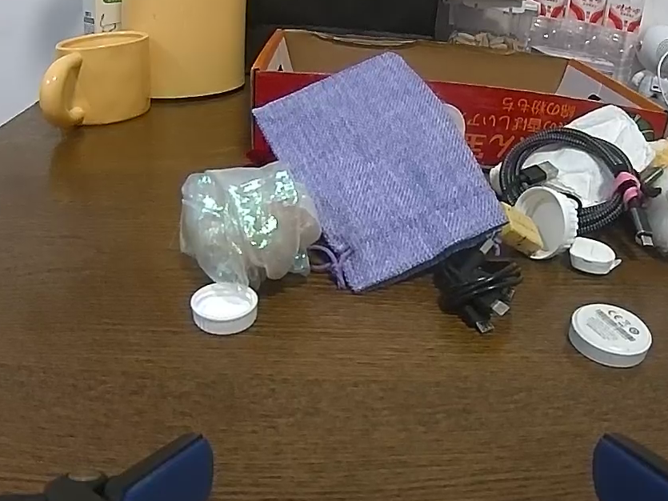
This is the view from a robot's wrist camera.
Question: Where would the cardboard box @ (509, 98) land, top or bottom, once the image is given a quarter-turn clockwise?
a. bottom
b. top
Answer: a. bottom

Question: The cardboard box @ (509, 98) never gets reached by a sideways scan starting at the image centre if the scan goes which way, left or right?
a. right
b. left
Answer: b. left

